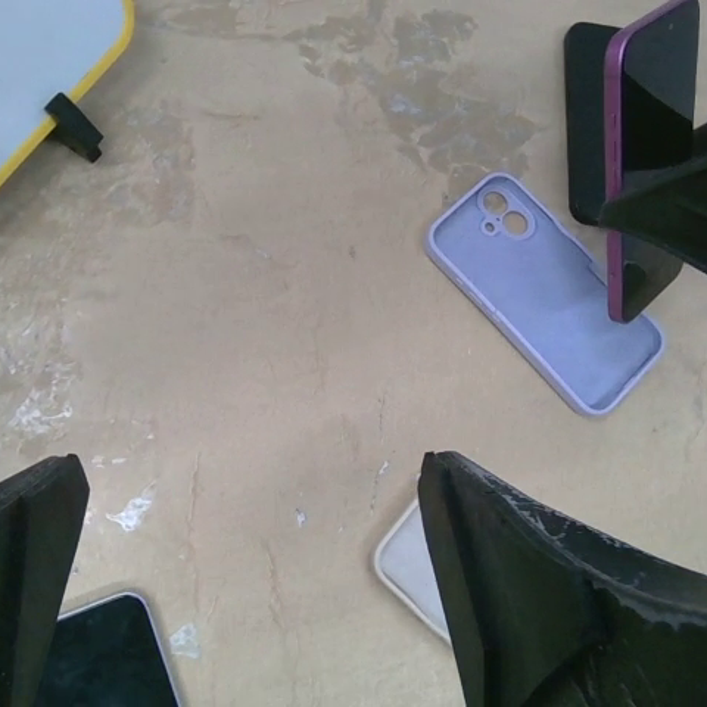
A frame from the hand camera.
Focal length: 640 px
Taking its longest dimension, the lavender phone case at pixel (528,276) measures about 15.4 cm.
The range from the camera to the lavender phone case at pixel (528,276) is 38.8 cm.
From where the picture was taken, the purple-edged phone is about 27.2 cm away.
